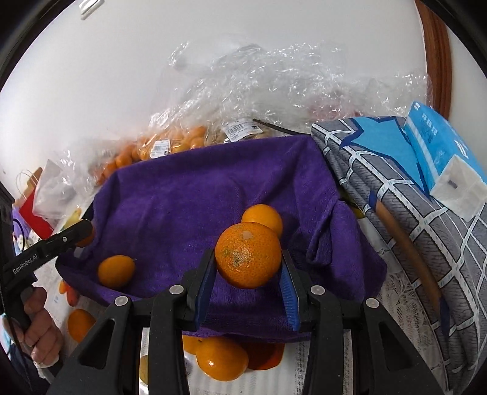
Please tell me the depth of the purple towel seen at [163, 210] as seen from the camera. Roughly 217 mm.
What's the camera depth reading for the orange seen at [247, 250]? Roughly 98 mm.
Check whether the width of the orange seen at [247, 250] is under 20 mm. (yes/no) No.
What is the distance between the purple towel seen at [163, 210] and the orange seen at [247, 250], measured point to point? Roughly 160 mm.
